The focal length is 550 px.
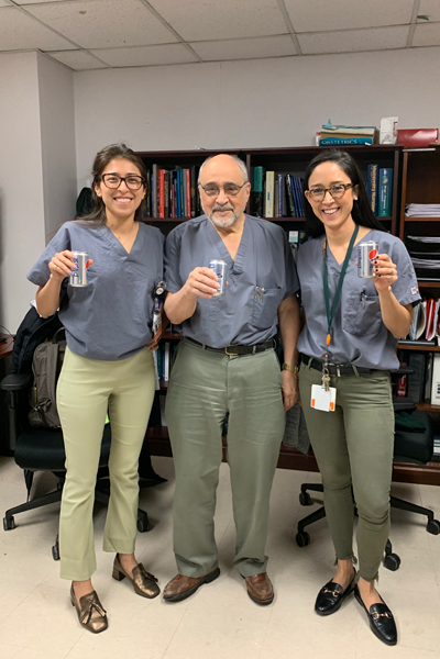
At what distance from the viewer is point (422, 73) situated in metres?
3.16

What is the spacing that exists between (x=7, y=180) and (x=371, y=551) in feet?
9.77

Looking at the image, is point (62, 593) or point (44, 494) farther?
point (44, 494)

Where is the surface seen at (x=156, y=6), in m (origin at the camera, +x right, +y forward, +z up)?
(-0.30, 2.61, 1.55)

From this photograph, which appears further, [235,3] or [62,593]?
[235,3]

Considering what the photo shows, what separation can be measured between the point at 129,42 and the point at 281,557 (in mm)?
2824

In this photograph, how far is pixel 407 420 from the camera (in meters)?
2.54

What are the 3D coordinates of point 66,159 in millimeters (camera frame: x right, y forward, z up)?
(-1024, 3648, 1134)

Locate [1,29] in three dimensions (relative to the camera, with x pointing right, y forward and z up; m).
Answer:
(-1.17, 2.93, 1.61)

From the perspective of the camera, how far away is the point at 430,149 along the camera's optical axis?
2859 millimetres

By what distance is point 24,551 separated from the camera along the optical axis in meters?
2.34

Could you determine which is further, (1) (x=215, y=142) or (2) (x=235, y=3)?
(1) (x=215, y=142)

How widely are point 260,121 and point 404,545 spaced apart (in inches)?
100

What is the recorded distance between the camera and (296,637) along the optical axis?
6.02 ft

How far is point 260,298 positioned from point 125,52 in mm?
2201

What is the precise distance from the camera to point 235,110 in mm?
3465

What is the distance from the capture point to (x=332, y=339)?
181 cm

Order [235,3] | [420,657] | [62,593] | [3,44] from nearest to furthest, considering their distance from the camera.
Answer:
[420,657], [62,593], [235,3], [3,44]

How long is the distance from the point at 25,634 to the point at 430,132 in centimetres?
303

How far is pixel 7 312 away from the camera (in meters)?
3.58

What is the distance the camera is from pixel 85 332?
177 cm

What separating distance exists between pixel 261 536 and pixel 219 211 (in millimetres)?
1187

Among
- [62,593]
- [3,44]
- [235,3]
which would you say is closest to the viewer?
[62,593]
